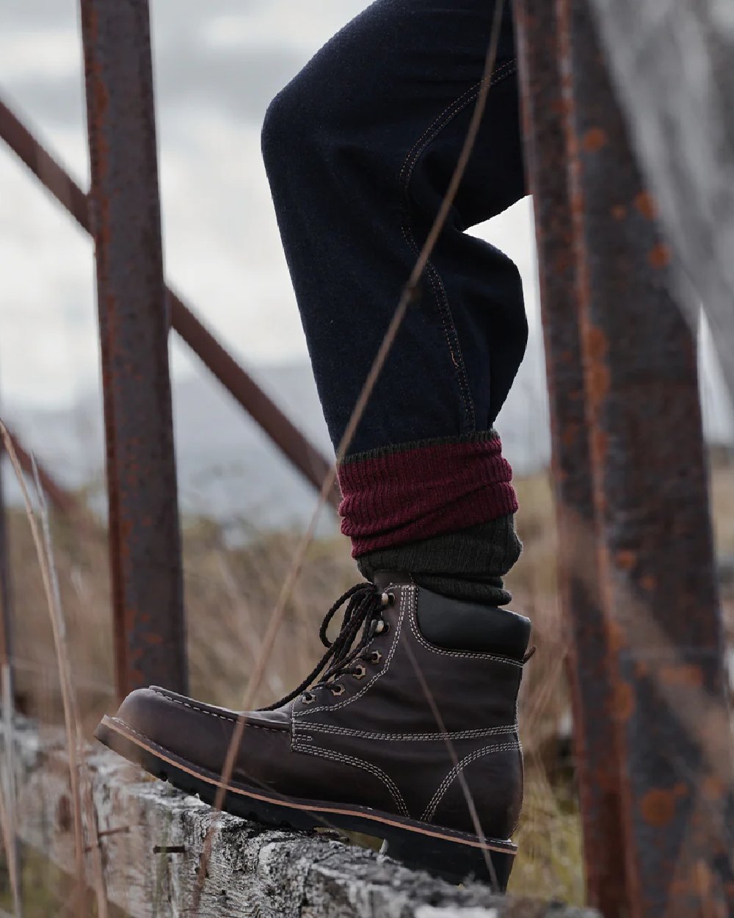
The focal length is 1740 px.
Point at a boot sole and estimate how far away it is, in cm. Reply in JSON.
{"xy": [311, 816], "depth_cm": 116.8}
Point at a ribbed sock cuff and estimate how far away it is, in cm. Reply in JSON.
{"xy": [423, 491], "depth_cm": 118.2}
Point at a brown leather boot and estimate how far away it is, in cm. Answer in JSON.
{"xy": [371, 735], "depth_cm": 118.7}
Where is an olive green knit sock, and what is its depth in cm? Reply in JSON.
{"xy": [456, 562], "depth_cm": 119.6}
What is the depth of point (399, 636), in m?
1.20
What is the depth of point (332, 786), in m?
1.18
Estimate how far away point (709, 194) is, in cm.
71.5
